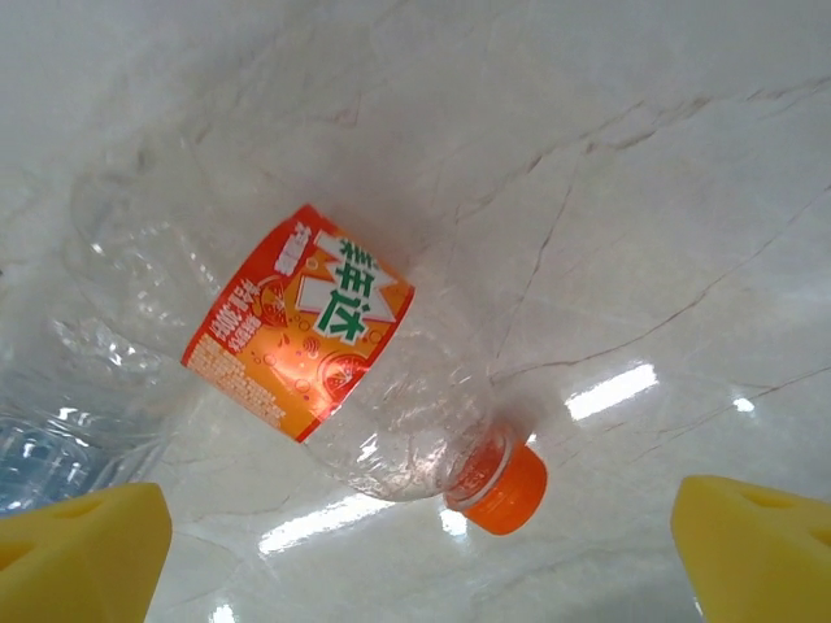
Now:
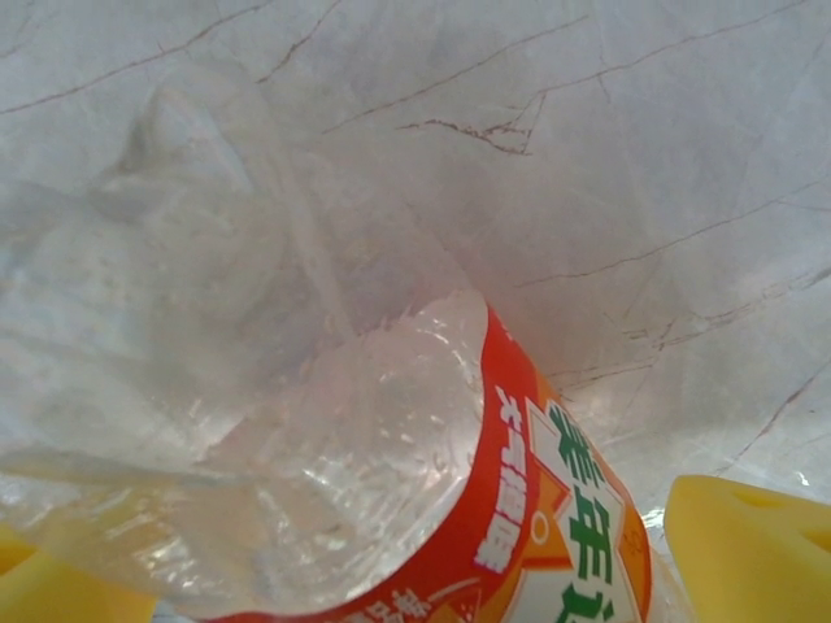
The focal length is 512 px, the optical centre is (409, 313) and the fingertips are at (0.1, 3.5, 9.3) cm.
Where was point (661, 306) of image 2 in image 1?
[449, 198]
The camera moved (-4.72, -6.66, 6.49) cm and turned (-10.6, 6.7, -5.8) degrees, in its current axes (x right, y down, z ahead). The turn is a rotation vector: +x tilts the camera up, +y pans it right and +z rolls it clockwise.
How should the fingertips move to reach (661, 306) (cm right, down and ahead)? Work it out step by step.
Match in image 1: (449, 198)
Lens distortion: small
With the camera's turn undone = (449, 198) rotated by (10.6, -6.7, 5.8) degrees = (407, 96)
Disparity in x = 407 − 661 = -254 px
Pixels from centre = 407 − 409 = -2 px
Depth = (focal length × move right − pixels from centre × move ahead) / disparity = (512 × (-4.72) − (-2) × 6.49) / (-254) = (-2416.64 − (-12.98)) / (-254) = -2403.66 / (-254) = 9.5 cm
Right of the camera = (x − centre x) × depth / focal length = (661 − 409) × 9.5 / 512 = 4.7 cm
Down from the camera = (y − centre y) × depth / focal length = (306 − 313) × 9.5 / 512 = -0.1 cm
Offset = (right, down, depth) − fingertips = (4.7, -0.1, 9.5) − (0.1, 3.5, 9.3) = (4.6, -3.6, 0.2) cm
Between the fingers? no
